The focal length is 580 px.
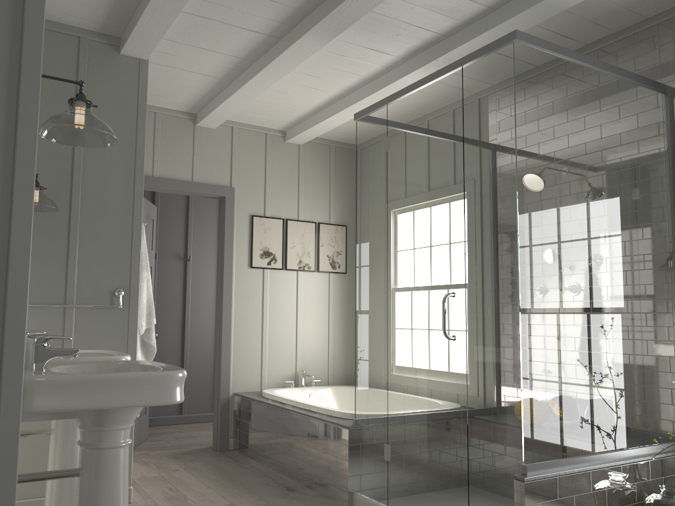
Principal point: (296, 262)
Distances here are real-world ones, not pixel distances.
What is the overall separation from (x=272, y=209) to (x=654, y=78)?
2.99 metres

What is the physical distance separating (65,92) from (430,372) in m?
2.59

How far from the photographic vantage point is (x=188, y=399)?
6005mm

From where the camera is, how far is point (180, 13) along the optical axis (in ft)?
10.7

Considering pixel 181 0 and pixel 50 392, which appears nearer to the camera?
pixel 50 392

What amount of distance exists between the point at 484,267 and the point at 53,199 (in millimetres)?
2373

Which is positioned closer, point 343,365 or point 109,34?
point 109,34

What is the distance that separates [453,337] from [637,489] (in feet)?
3.53

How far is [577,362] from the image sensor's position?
260cm

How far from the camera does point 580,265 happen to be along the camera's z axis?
8.76ft

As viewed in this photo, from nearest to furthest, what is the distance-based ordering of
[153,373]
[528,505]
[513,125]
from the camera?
[153,373]
[528,505]
[513,125]

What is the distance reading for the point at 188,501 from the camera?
11.3ft

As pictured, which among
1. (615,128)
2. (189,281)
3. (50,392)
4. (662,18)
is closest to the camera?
(50,392)

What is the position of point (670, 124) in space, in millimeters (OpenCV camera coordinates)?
(1990, -735, 3104)

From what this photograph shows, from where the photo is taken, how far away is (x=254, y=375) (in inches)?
195

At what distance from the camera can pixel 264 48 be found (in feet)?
12.1

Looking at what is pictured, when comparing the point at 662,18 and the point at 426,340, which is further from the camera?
the point at 662,18

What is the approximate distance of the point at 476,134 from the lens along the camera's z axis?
2724 mm

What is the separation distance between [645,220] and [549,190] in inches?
28.8

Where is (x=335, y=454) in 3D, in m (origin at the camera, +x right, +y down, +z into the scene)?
(0.23, 1.15, 3.50)

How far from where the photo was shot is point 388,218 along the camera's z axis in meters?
3.27

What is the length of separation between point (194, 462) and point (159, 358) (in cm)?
173

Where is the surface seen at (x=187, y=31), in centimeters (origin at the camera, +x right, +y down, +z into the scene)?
(-65, -138, 348)
